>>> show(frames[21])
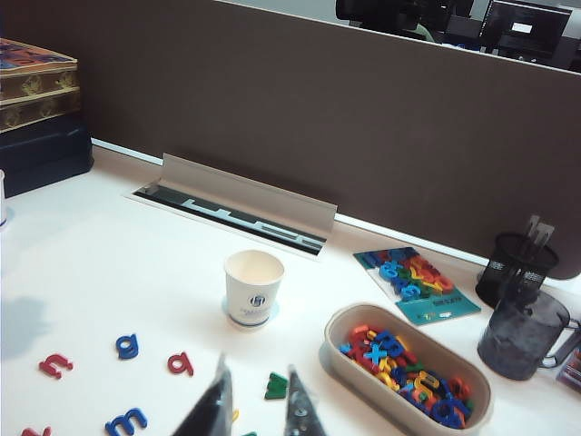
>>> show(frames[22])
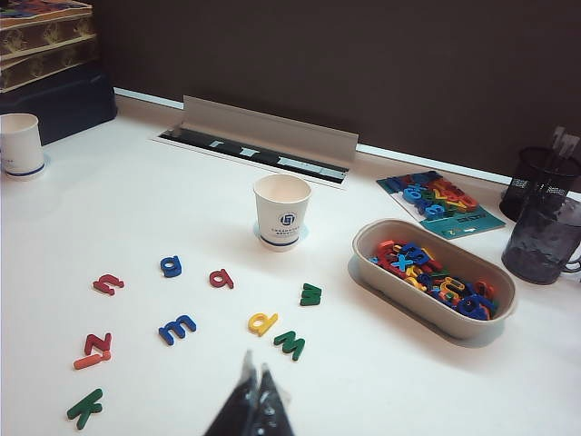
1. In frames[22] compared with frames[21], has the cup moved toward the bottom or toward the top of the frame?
Toward the top
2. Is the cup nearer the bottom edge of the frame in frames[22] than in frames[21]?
No
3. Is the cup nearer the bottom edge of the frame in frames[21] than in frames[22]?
Yes
